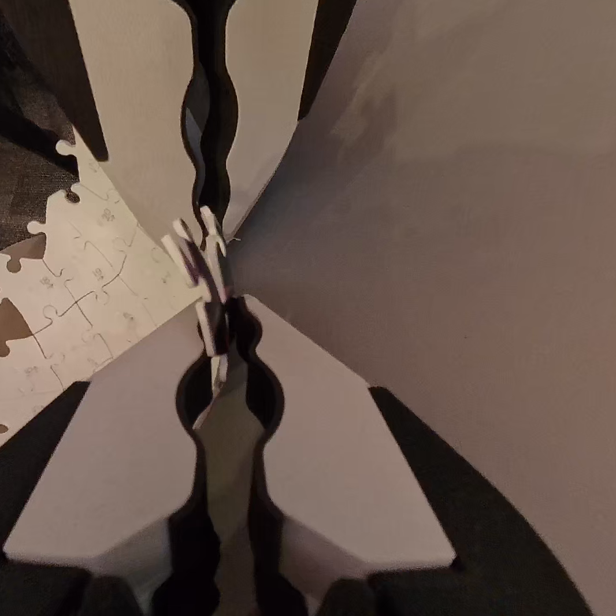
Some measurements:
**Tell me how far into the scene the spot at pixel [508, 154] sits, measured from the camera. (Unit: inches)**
About 6.2 in.

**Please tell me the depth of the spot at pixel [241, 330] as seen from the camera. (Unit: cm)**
About 12.3 cm.

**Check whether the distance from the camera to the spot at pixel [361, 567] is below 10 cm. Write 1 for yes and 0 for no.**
1

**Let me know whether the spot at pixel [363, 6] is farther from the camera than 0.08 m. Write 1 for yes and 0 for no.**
1

